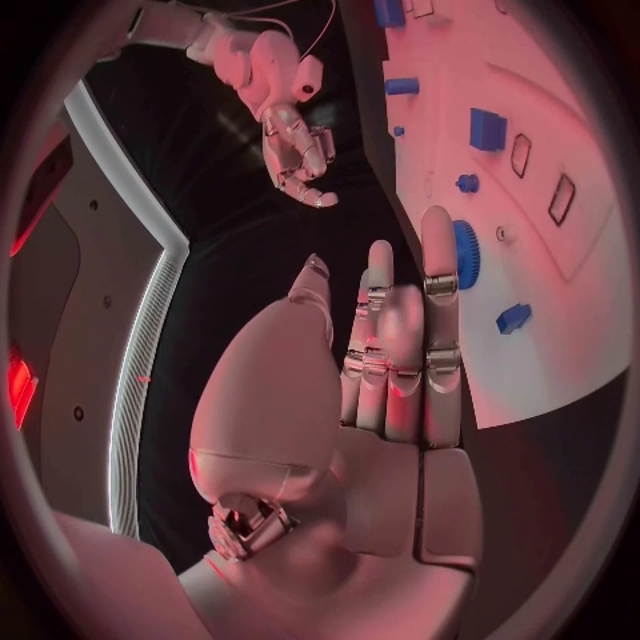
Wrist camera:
Q1. Where in the image can you see a gear?
A1. <466, 255>

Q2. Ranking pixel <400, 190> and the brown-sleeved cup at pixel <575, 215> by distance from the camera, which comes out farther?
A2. not in this picture

